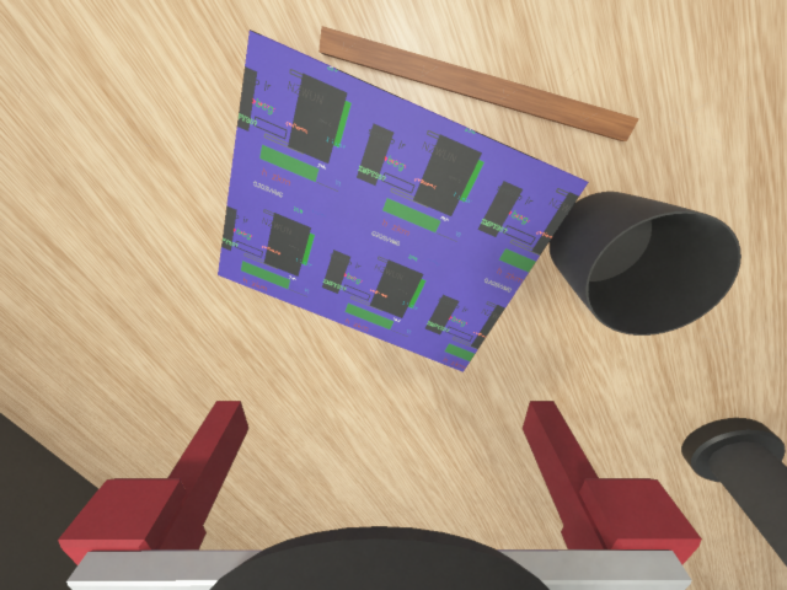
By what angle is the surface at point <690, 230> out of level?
89 deg
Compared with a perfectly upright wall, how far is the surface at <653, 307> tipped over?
1 deg
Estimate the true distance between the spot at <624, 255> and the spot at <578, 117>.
5.1 in
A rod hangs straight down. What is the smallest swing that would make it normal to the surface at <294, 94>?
0 deg
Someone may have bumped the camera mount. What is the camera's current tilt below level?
62 deg
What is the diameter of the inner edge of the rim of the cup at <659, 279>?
3.4 in
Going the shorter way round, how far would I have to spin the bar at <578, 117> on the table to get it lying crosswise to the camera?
14 deg
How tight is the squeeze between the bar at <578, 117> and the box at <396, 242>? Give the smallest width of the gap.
0.3 in
